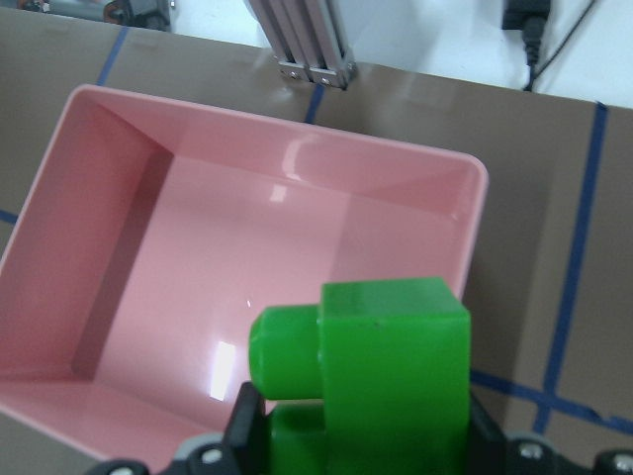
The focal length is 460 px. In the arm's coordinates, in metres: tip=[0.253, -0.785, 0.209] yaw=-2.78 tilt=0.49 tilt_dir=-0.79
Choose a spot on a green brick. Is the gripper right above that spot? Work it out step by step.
Green brick: pixel (386, 376)
Going straight down, the gripper lands at: (394, 398)
Gap right in the picture ~ 0.016 m
Gap up in the picture ~ 0.007 m
Picture right, in the arm's axes = (cos(yaw), sin(yaw)) = (cos(-2.78), sin(-2.78)) = (-0.935, -0.354)
Picture up, in the arm's axes = (-sin(yaw), cos(yaw)) = (0.354, -0.935)
Move = gap right * picture right + gap up * picture up = 0.016 * (-0.935, -0.354) + 0.007 * (0.354, -0.935) = (-0.012, -0.012) m
New position = tip + move = (0.253, -0.785) + (-0.012, -0.012) = (0.241, -0.797) m
Length of the move = sqrt((-0.012)**2 + (-0.012)**2) = 0.017 m
Lined up (within 0.02 m)? 0.017 < 0.02, so yes
